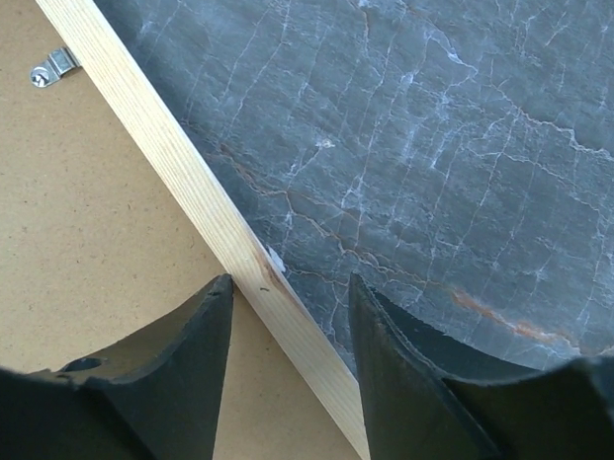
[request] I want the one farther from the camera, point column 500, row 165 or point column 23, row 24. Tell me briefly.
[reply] point column 500, row 165
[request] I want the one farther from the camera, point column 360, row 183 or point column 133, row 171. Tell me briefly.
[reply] point column 360, row 183
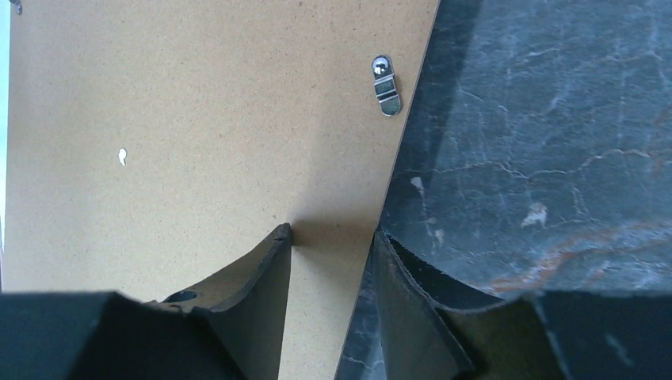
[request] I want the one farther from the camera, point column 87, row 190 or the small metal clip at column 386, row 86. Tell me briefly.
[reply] point column 87, row 190
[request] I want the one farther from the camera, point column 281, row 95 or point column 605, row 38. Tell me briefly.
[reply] point column 281, row 95
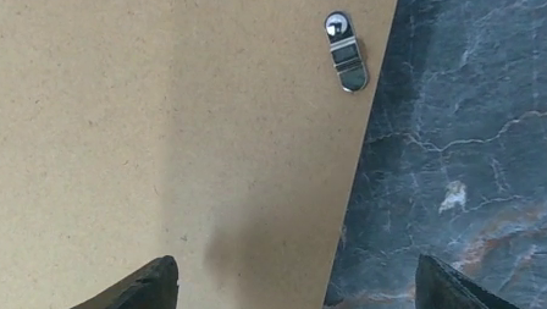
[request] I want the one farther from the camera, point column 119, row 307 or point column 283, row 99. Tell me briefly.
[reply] point column 283, row 99
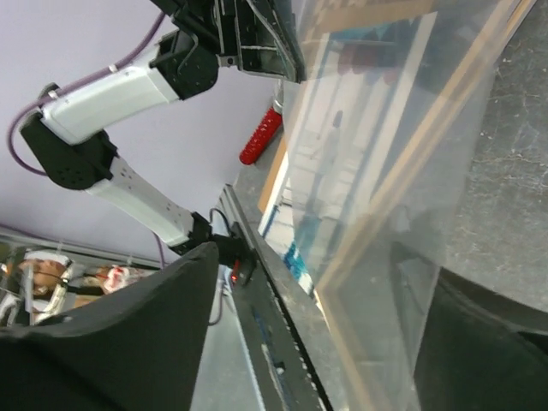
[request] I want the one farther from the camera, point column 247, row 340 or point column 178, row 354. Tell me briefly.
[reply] point column 247, row 340
